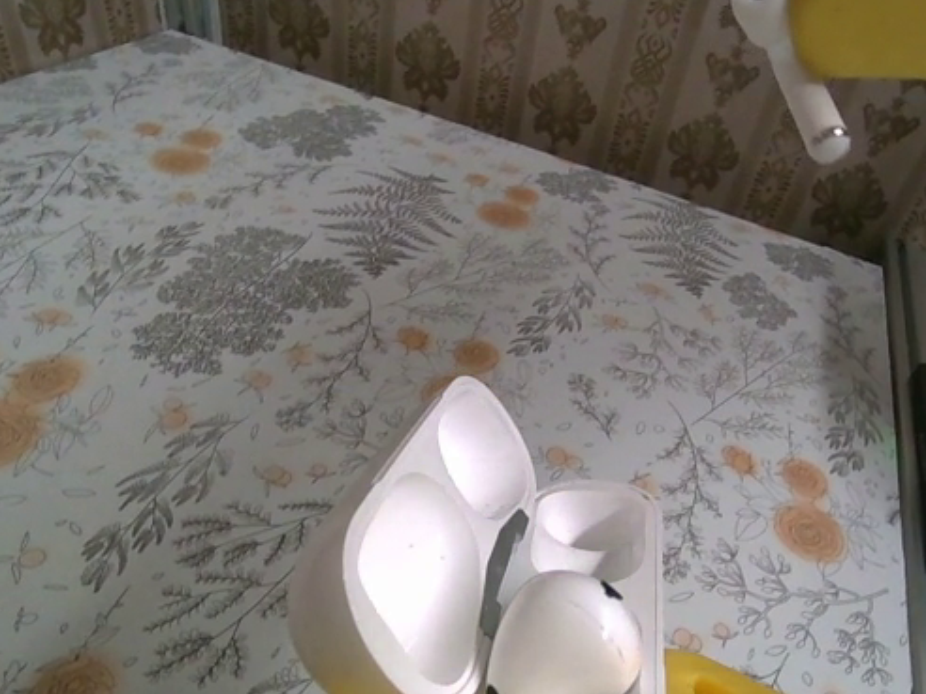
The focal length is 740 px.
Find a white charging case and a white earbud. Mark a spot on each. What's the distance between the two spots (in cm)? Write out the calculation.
White charging case: at (431, 540), depth: about 8.1 cm
White earbud: at (565, 661), depth: about 7.0 cm
Gap in the image plane: about 1.7 cm
Depth gap = 8.1 - 7.0 = 1.1 cm
Total distance = sqrt(gap in the image plane^2 + depth gap^2) = sqrt(1.7^2 + 1.1^2) = 2.0 cm
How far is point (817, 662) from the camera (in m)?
0.330
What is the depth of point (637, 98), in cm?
67.2
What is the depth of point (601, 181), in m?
0.644
